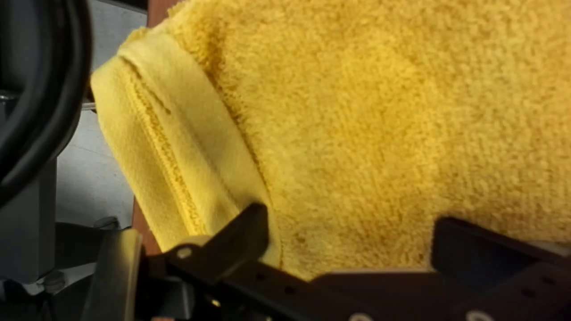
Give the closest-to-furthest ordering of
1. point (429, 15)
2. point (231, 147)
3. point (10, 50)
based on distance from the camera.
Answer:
point (429, 15), point (231, 147), point (10, 50)

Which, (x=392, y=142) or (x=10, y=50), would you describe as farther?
(x=10, y=50)

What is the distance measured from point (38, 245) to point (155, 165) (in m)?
0.200

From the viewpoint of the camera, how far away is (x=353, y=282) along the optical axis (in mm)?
88

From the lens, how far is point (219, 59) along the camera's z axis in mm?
131

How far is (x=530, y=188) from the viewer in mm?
114

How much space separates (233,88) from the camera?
5.19 inches

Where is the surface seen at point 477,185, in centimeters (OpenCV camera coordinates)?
(6.8, 0.8, 11.6)

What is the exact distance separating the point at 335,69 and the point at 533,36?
6.3 centimetres

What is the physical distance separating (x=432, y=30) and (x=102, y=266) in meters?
0.125

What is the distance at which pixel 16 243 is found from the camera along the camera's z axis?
0.263 m

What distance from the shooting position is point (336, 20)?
0.385 feet

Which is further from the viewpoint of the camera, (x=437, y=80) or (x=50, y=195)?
(x=50, y=195)

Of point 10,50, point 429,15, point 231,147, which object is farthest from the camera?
point 10,50

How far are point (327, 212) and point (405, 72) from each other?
2.39 inches

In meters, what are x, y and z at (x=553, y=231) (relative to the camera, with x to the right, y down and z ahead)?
(0.095, 0.025, 0.117)

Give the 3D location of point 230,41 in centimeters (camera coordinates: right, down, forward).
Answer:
(-2.2, -4.8, 12.9)

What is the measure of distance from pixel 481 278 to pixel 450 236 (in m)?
0.016

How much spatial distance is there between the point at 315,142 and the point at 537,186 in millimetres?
78

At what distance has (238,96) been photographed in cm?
13.2

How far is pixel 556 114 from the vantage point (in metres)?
0.108

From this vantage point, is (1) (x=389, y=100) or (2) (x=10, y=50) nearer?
(1) (x=389, y=100)

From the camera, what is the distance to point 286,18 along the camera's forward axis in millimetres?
121
